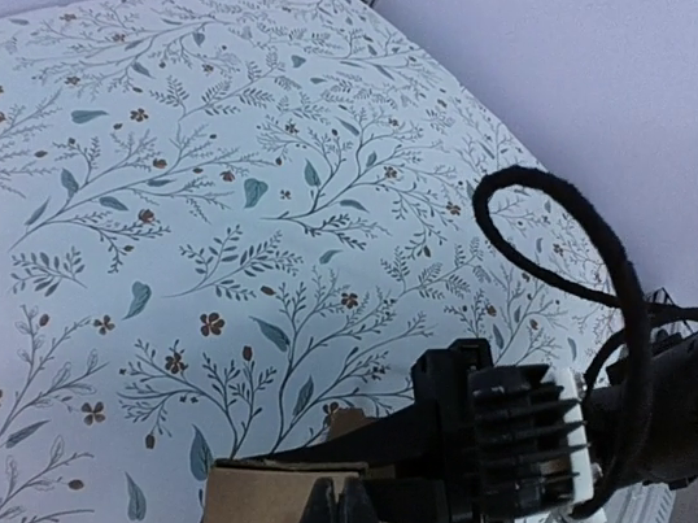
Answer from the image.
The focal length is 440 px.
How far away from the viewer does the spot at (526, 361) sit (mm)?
About 372 millimetres
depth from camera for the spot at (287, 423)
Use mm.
About 255 millimetres
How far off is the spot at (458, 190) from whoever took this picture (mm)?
About 469 millimetres
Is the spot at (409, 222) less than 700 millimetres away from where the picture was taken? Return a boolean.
True
